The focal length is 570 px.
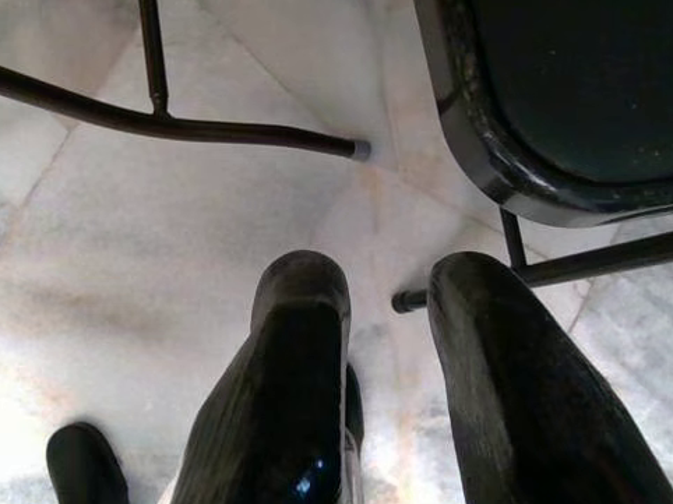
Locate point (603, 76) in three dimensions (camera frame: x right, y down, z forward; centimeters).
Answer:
(12.1, -8.0, 25.0)

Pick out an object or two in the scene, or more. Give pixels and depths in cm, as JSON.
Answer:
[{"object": "dark chair seat", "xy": [605, 43], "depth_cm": 25.2}, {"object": "pale floor tiles", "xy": [88, 268], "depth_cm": 66.6}]

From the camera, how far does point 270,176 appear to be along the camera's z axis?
0.67 meters

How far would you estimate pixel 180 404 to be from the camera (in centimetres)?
64.6

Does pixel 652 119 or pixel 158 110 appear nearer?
pixel 652 119

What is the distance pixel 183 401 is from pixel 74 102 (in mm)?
345

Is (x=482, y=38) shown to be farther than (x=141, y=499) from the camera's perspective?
No

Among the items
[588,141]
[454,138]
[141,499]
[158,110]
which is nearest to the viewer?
[588,141]

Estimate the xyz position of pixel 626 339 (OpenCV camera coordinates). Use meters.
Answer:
(0.337, 0.102, 0.642)

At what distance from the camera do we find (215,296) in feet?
2.15

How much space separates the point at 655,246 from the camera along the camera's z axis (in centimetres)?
37.8

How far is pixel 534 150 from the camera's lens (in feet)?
0.81

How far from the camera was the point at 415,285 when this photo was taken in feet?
2.14

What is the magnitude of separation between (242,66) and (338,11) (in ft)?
0.44

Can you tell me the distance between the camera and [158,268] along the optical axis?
66.2cm

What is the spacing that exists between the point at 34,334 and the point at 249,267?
261 mm

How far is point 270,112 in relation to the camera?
26.51 inches

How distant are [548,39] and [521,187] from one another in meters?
0.07
